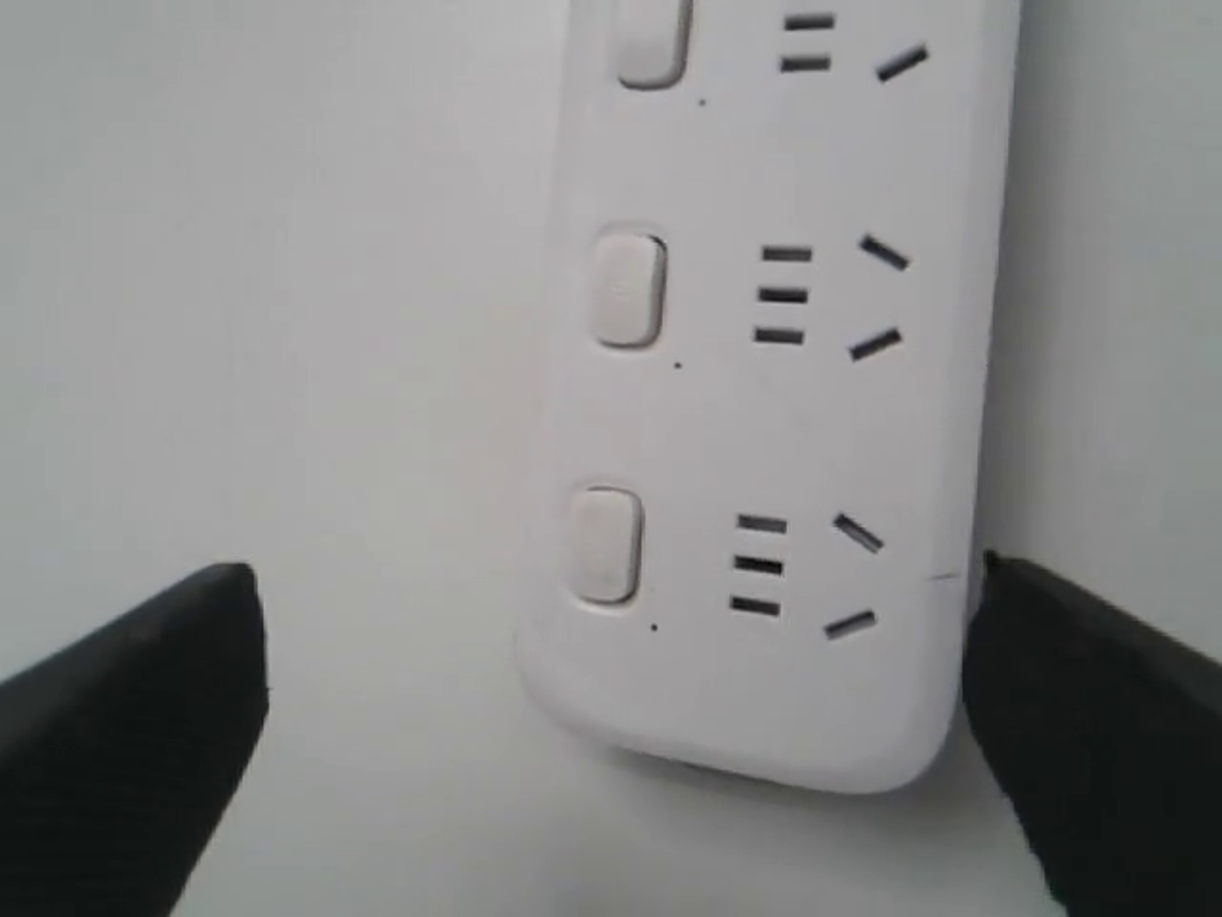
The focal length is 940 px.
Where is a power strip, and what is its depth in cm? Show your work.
Pixel: (783, 167)
Opposite edges: (550, 361), (982, 401)
Span in pixels = √((982 − 550)² + (401 − 361)²) = 434 px
Physical span ≈ 6.5 cm
Distance from the camera = focal length × physical span ÷ span in pixels = 940 × 6.5 ÷ 434 = 14.1 cm
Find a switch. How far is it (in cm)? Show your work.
Pixel: (655, 42)
Opposite edges: (617, 44), (686, 44)
Span in pixels = 686 − 617 = 69 px
Physical span ≈ 1.1 cm
Distance from the camera = focal length × physical span ÷ span in pixels = 940 × 1.1 ÷ 69 = 15.0 cm
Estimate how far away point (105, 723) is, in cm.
8.2
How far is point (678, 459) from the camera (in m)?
0.143
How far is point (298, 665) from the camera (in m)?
0.201
